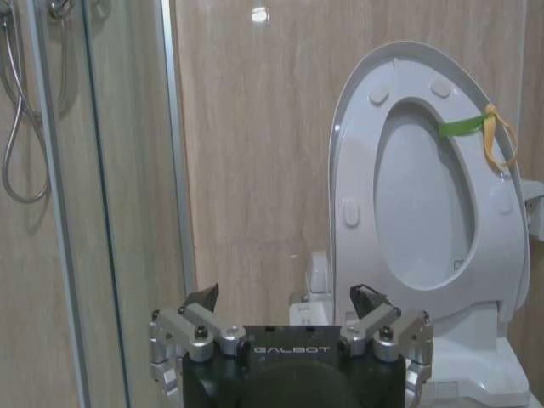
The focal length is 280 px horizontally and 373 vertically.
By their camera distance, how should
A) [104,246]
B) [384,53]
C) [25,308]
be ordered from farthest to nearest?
[25,308]
[384,53]
[104,246]

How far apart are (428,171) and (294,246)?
43.3 centimetres

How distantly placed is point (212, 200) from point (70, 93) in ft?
1.582

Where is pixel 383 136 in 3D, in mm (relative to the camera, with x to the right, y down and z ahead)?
(236, -118, 594)

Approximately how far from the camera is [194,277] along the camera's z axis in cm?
91.2

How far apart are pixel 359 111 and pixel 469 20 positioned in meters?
0.541

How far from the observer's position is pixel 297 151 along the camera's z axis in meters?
0.866

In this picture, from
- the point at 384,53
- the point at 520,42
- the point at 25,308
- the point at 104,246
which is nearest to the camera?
the point at 104,246

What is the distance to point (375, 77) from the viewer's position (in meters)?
0.590

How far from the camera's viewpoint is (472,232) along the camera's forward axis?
0.577m

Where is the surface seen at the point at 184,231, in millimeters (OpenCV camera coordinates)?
(-280, 52, 870)

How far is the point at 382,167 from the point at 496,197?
0.214 meters

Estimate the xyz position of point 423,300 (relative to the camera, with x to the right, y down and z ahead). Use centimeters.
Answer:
(29.7, 13.5, 54.7)

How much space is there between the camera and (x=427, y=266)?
1.993 ft

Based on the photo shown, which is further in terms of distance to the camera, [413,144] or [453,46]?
[453,46]

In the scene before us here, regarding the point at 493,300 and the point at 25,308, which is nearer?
the point at 493,300

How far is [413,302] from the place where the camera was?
0.547 meters

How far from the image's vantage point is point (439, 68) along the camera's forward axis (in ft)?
1.908

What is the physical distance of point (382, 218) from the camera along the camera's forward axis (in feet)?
1.986

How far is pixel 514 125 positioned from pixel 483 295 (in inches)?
21.63

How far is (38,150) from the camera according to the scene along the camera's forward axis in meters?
0.868

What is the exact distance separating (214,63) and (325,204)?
18.83 inches
